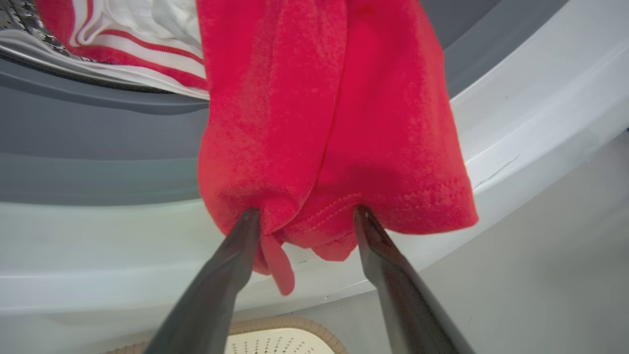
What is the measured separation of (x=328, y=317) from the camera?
12.54 inches

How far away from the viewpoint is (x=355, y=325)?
31.6 cm

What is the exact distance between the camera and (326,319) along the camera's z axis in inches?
12.46
